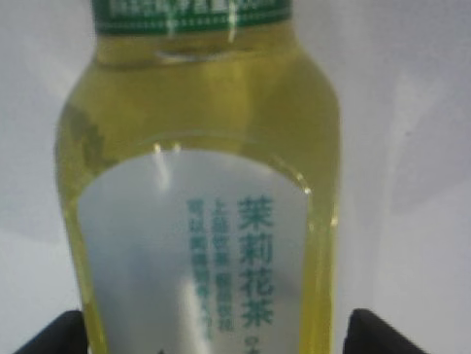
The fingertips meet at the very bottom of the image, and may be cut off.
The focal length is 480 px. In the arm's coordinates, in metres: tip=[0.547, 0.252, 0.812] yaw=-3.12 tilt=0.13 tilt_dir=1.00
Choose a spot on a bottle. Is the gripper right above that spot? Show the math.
Bottle: pixel (207, 194)
Spot straight below the gripper: (214, 343)
Offset right in the image ≈ -0.001 m
Offset up in the image ≈ 0.049 m
Image right, in the arm's axes = (cos(yaw), sin(yaw)) = (cos(-3.12), sin(-3.12)) = (-1.000, -0.022)
Image up, in the arm's axes = (-sin(yaw), cos(yaw)) = (0.022, -1.000)
Move = offset right × image right + offset up × image up = -0.001 × (-1.000, -0.022) + 0.049 × (0.022, -1.000) = (0.002, -0.049) m
Target = tip + move = (0.547, 0.252) + (0.002, -0.049) = (0.549, 0.203) m
Length of the move = √(0.002² + (-0.049)²) = 0.049 m
Lined up (within 0.02 m)? 0.049 ≥ 0.02, so no
